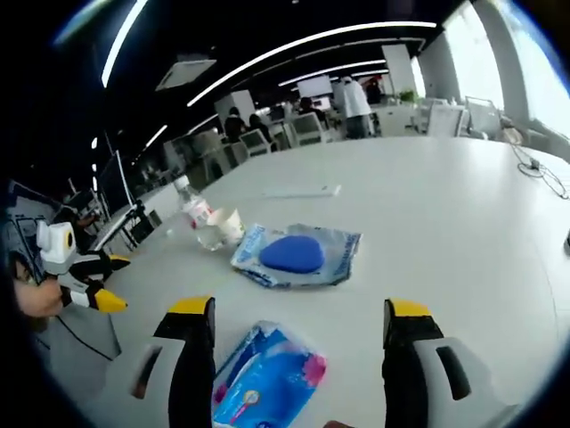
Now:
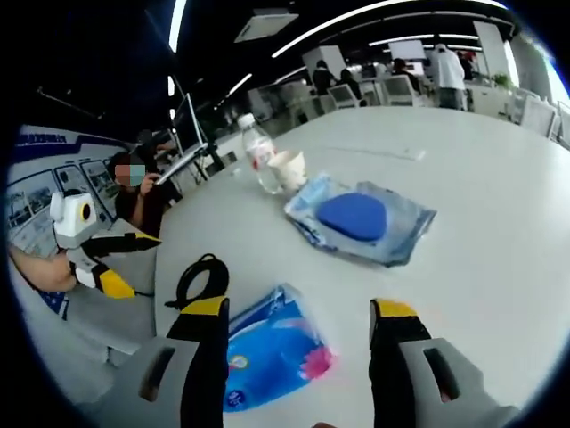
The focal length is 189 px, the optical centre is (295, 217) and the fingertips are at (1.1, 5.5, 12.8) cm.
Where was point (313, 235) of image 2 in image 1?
[264, 279]
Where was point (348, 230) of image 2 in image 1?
[293, 267]
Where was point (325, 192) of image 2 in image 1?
[262, 240]
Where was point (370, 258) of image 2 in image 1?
[318, 283]
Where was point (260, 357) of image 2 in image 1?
[268, 386]
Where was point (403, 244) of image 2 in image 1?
[341, 265]
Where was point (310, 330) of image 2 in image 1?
[297, 348]
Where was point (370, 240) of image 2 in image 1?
[314, 270]
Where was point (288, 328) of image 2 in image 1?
[279, 353]
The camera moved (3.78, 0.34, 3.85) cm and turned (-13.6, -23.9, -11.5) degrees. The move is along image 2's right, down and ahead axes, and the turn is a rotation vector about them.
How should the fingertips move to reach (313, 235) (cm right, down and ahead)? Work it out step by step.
In image 1: (264, 279)
Lens distortion: too large to triangulate
Depth by eye ≈ 25.3 cm
Right of the camera = (x - centre x) * depth / focal length = (313 - 295) * 25.3 / 189 = 2.4 cm
Down from the camera = (y - centre y) * depth / focal length = (235 - 217) * 25.3 / 189 = 2.4 cm
From the fingertips = (right, down, depth) - fingertips = (2.4, 2.4, 25.3) - (1.1, 5.5, 12.8) = (1.3, -3.1, 12.5) cm
Between the fingers? no
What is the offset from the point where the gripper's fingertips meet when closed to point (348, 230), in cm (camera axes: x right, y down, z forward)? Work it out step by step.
In image 1: (293, 267)
Lens distortion: too large to triangulate
Depth by eye ≈ 23.0 cm
Right of the camera ≈ 6.6 cm
Down from the camera ≈ 1.6 cm
From the fingertips = (right, down, depth) - fingertips = (6.6, 1.6, 23.0) - (1.1, 5.5, 12.8) = (5.5, -3.9, 10.2) cm
Between the fingers? no
